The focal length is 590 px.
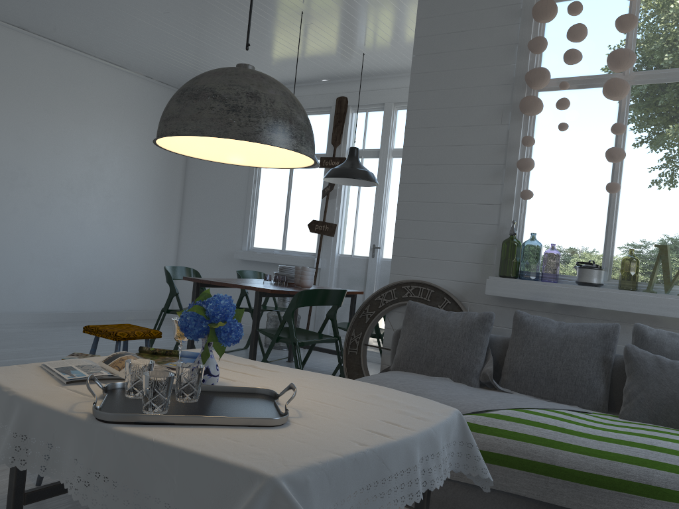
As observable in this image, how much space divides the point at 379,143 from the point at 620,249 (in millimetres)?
4277

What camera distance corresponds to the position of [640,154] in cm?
388

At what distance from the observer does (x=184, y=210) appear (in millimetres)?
9591

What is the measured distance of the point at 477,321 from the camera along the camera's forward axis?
12.4 feet

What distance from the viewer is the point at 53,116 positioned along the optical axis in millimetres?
7707

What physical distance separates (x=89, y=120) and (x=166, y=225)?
6.54 ft

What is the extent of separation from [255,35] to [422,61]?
107 inches

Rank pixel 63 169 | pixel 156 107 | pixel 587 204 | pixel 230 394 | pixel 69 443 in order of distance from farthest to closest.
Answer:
pixel 156 107 → pixel 63 169 → pixel 587 204 → pixel 230 394 → pixel 69 443

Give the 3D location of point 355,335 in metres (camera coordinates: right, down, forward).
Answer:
(0.13, 0.58, 4.79)

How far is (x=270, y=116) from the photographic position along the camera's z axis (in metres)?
1.95

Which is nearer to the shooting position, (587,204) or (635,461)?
(635,461)

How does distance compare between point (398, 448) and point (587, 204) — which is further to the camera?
point (587, 204)

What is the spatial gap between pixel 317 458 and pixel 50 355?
513cm

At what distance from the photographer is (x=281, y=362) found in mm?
6713

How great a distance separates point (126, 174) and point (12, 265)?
208 centimetres

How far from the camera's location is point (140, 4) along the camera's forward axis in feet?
20.1

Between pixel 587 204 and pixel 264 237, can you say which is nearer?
pixel 587 204

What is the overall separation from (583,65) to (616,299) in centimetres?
166

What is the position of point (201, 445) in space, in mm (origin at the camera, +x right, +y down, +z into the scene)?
(-363, 474, 1550)

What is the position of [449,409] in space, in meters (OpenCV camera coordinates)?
(0.42, 0.55, 2.24)

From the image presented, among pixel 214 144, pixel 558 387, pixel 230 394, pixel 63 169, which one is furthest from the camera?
pixel 63 169

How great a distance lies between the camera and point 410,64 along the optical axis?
712 centimetres

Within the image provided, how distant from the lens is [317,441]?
1680 mm
